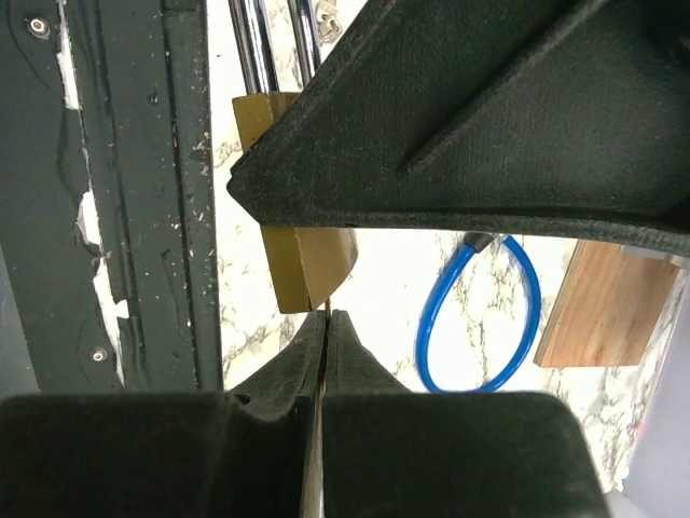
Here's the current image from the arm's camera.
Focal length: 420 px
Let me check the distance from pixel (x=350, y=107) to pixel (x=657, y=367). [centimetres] 84.4 centimetres
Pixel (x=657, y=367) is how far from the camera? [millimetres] 707 millimetres
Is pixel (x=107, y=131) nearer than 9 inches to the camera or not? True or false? false
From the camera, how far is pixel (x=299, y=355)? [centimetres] 10.0 centimetres
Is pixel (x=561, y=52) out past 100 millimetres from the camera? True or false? false
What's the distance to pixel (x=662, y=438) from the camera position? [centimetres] 74.0 centimetres
